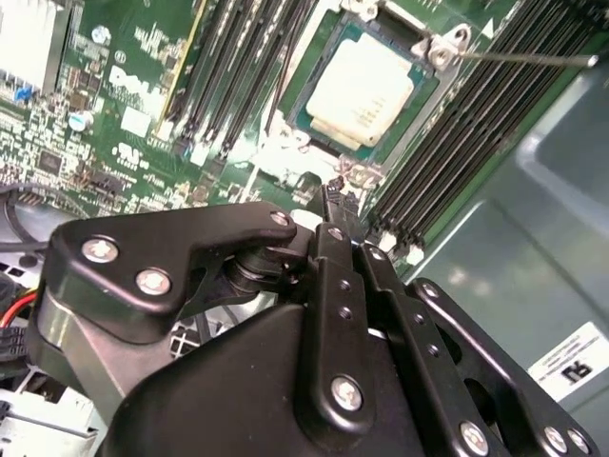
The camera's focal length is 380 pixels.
<question>Let's figure out how wide the cpu at pixel <362, 89> is. [centimeters] Just the number.</question>
<answer>4</answer>
<question>How far off is the cpu at pixel <362, 89> from whoever took this picture (centimeters)? Just the number.</question>
<answer>18</answer>
<question>Range to the thin locking lever at pixel <523, 57> (centimeters)? Just the number.</question>
<answer>14</answer>
<question>Between the cpu at pixel <362, 89> and the thin locking lever at pixel <523, 57>, what's the distance (centimeters)? Just the number.</question>
<answer>7</answer>
